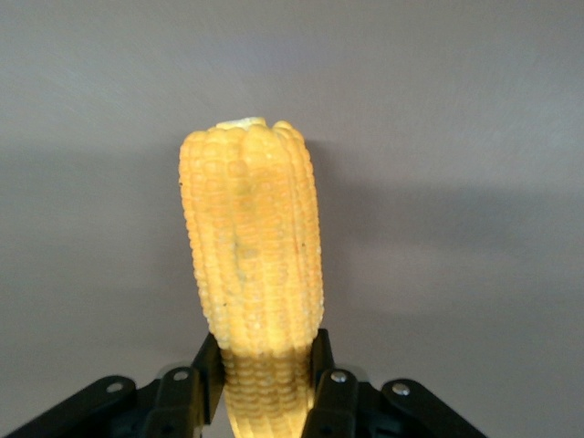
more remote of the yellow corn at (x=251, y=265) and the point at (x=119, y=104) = point at (x=119, y=104)
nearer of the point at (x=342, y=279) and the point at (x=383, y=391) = point at (x=383, y=391)
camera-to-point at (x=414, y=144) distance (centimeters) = 17
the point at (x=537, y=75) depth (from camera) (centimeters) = 16
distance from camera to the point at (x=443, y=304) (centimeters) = 19
